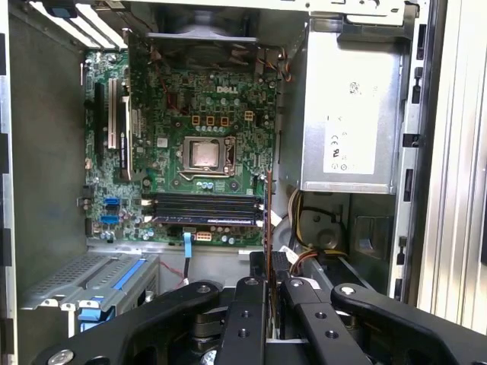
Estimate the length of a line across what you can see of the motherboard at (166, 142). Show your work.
Actual span ≈ 24.4 cm
Edges: (86, 139), (273, 148)
Apparent span = √((273 − 86)² + (148 − 139)²) = 187 px
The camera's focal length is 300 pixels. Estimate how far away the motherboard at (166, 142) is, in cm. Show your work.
Depth = focal length × actual span / apparent span = 300 × 24.4 / 187 = 39.1 cm
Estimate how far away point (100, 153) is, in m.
0.385
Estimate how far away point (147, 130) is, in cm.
36.2
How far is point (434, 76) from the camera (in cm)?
23.3
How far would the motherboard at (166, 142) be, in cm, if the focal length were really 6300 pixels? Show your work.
Depth = focal length × actual span / apparent span = 6300 × 24.4 / 187 = 822.0 cm
